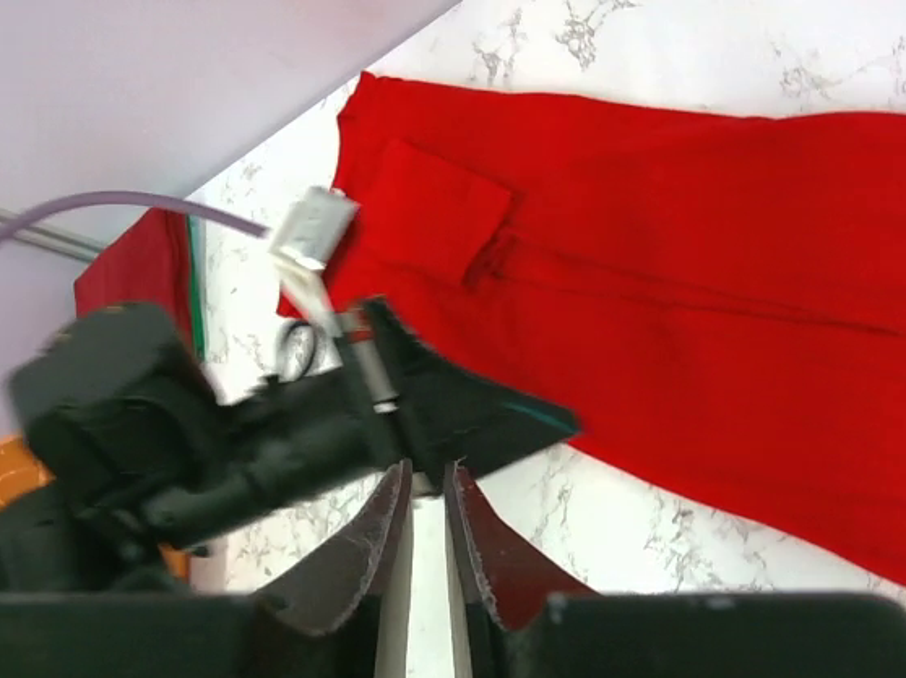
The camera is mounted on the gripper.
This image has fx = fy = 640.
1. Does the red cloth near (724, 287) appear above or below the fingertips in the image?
above
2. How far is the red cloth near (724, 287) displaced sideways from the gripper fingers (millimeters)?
179 to the right
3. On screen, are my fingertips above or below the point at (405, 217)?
below
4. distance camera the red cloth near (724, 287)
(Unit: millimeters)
382
